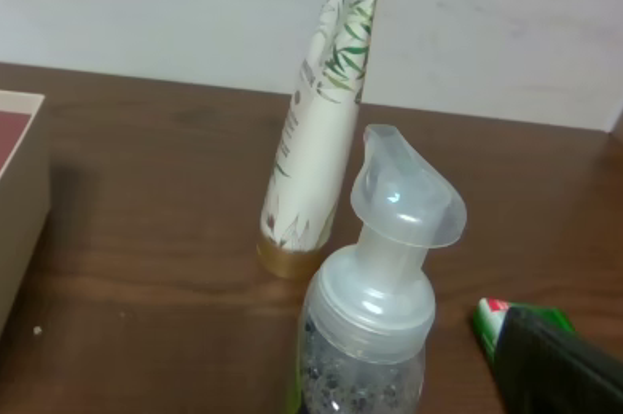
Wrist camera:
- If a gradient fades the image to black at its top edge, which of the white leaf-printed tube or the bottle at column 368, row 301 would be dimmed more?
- the white leaf-printed tube
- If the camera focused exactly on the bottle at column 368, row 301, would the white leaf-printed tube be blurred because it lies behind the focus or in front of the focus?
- behind the focus
